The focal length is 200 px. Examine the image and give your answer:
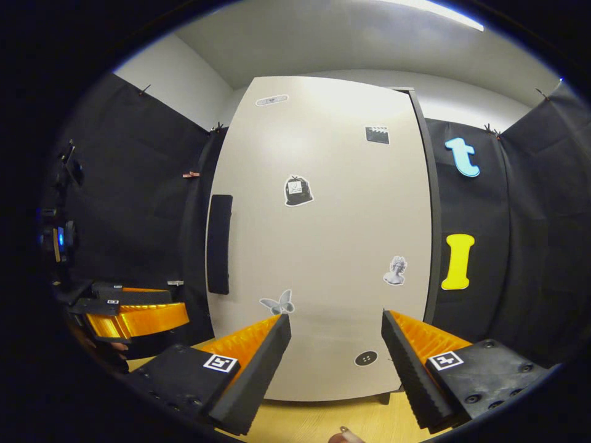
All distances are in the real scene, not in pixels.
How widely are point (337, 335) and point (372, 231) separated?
0.199 m

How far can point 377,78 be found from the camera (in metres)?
1.096

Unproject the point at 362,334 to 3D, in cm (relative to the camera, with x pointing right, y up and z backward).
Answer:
(9.8, -20.6, -25.4)

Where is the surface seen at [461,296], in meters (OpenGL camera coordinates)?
(0.757, -0.410, -0.615)

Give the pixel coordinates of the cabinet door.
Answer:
(319,246)

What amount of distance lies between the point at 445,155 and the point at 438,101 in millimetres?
653

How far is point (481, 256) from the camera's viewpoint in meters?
0.606

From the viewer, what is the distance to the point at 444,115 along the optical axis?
0.816 meters

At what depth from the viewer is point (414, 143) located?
11.47 inches

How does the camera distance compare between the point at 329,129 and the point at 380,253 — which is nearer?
the point at 380,253

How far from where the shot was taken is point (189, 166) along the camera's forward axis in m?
1.076

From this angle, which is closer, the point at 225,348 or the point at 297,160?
the point at 225,348

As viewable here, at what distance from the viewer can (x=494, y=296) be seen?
1.734 feet

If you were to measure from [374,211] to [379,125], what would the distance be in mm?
193

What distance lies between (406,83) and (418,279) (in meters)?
1.670

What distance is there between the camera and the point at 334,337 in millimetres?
261

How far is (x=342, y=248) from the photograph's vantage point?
28.0 centimetres

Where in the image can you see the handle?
[220,244]

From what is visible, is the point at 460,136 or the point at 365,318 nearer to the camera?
the point at 365,318
